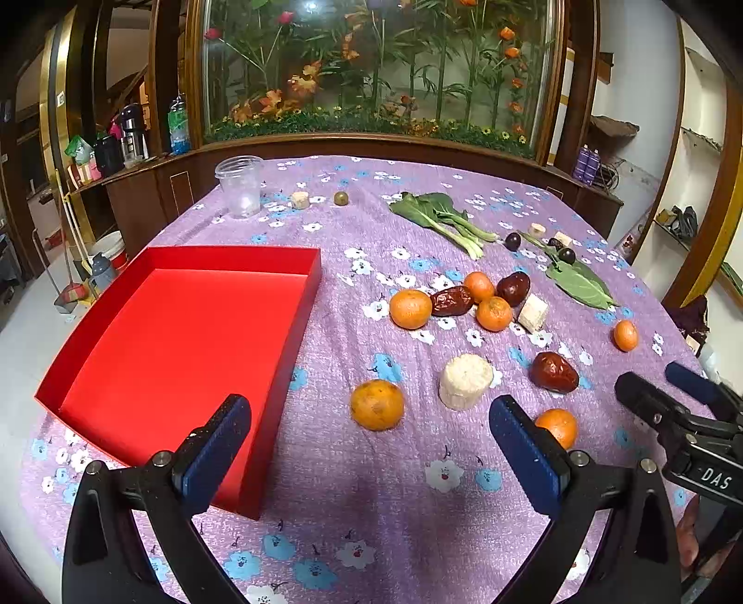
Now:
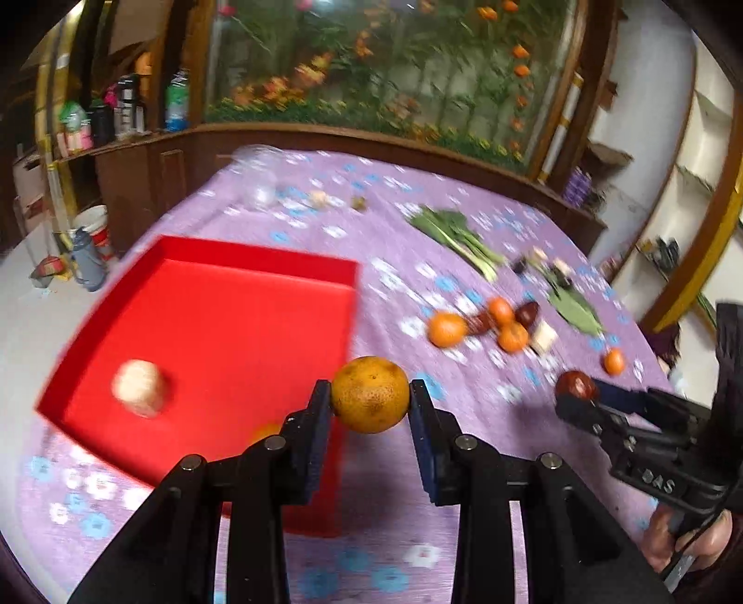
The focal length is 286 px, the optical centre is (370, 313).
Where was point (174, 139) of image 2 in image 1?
[179, 161]
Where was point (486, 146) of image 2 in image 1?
[488, 133]
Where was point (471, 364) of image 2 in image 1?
[441, 343]
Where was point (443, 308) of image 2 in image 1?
[413, 289]
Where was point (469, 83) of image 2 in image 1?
[462, 72]
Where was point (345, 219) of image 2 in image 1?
[325, 215]
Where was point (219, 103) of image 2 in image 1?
[219, 122]
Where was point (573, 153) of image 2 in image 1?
[579, 130]
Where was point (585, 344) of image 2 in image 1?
[590, 318]
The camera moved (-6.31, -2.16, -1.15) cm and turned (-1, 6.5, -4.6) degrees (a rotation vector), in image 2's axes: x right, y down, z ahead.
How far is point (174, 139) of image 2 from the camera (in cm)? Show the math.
Match in image 1: (179, 161)
Lens distortion: too large to triangulate
Depth by eye ≈ 92.5 cm
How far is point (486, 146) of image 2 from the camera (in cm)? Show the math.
Match in image 1: (488, 133)
Lens distortion: too large to triangulate
Depth by eye ≈ 121.5 cm
